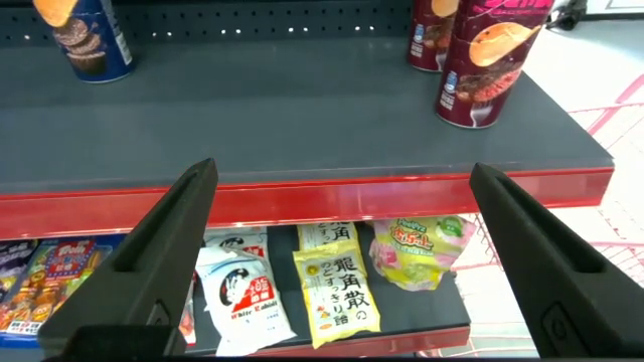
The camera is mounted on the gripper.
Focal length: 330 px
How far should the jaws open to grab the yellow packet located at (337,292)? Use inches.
4.7 in
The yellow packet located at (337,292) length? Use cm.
18.0 cm
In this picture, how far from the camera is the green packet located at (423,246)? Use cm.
57.1 cm
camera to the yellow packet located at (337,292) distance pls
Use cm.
61.4 cm
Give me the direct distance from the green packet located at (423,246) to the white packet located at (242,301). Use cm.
32.8 cm
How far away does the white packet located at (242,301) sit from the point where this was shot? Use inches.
22.7 in
